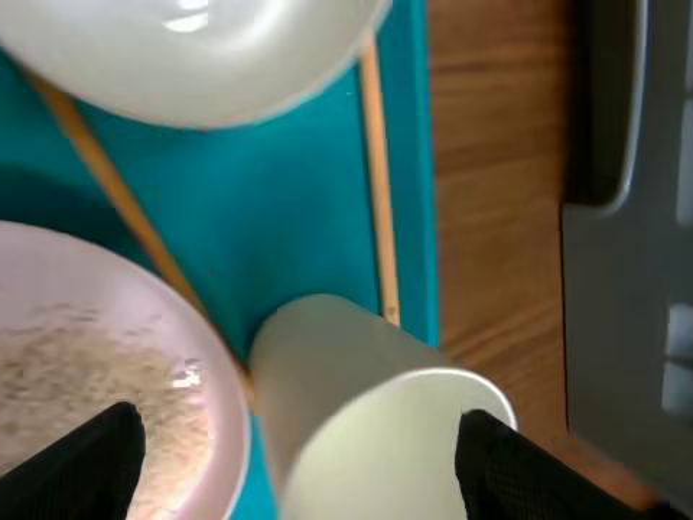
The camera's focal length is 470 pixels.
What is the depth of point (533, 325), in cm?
25.2
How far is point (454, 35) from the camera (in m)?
0.19
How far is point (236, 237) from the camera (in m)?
0.18
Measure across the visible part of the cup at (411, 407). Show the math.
Real size ≈ 8.4 cm
Endpoints: (256, 407), (510, 407)
Size in the image = 510 - 256 = 254 px
